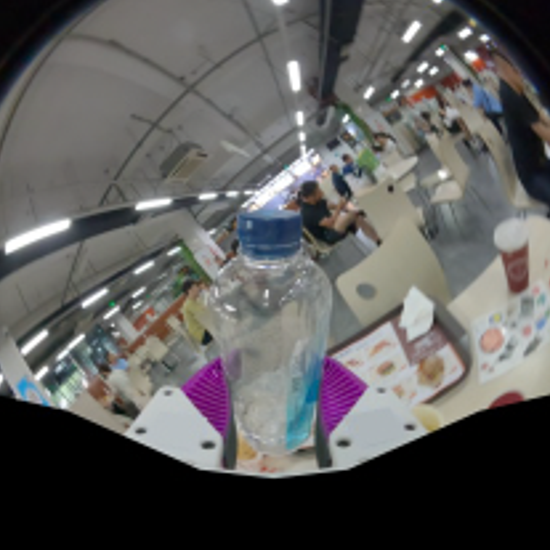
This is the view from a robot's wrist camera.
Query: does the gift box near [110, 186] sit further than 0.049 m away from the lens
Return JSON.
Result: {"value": null}
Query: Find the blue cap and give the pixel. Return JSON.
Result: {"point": [269, 232]}
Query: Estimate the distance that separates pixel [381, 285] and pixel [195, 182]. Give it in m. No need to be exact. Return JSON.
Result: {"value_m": 6.3}
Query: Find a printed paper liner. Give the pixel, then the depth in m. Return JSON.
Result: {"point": [407, 360], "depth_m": 0.4}
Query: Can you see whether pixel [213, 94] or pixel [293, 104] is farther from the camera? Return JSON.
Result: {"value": "pixel [293, 104]"}
